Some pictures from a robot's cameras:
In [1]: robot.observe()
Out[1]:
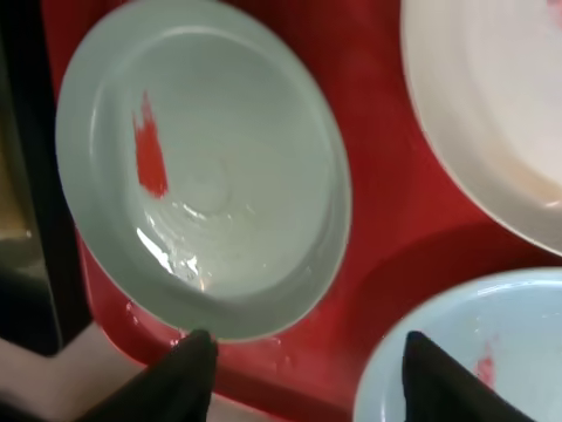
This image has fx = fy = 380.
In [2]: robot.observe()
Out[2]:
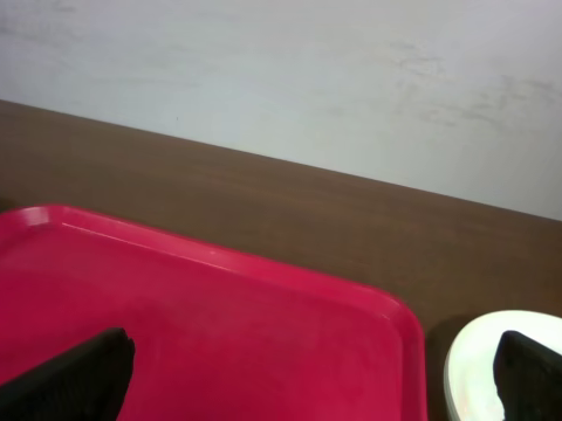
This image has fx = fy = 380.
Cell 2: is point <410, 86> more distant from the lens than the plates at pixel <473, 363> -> Yep.
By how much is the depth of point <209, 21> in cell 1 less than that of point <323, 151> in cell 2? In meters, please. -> 0.426 m.
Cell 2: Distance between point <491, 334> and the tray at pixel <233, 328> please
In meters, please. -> 0.212 m.
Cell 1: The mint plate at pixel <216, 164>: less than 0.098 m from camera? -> Nope.
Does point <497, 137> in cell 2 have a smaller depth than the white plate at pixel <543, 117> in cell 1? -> Nope.
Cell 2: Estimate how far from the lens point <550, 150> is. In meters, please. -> 0.524 m.
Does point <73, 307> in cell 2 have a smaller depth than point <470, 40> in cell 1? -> Nope.
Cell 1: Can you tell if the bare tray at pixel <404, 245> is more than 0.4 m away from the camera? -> Nope.
